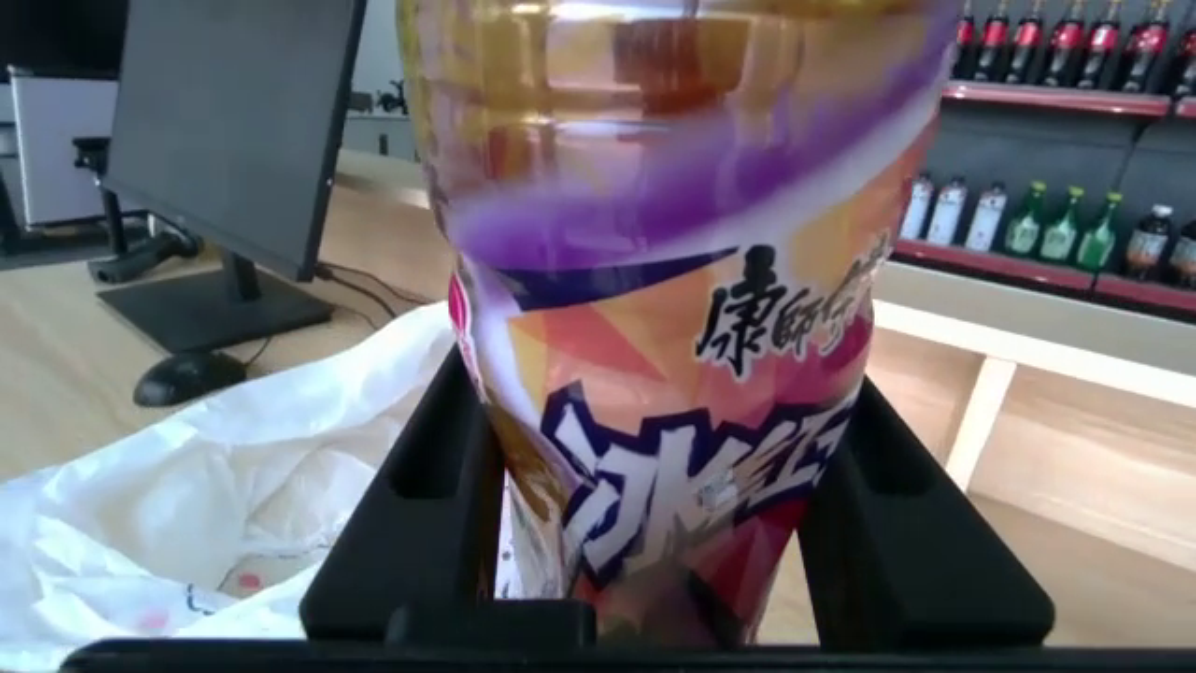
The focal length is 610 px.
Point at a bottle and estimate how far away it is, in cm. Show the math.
Location: (991, 206)
Opposite edges: (976, 249), (999, 181)
Apparent size = √((999 − 976)² + (249 − 181)²) = 72 px
Actual size ≈ 19.0 cm
Depth = focal length × actual size ÷ apparent size = 610 × 19.0 ÷ 72 = 161.0 cm
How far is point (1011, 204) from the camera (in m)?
1.753
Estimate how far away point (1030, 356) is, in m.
0.398
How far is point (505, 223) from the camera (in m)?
0.063
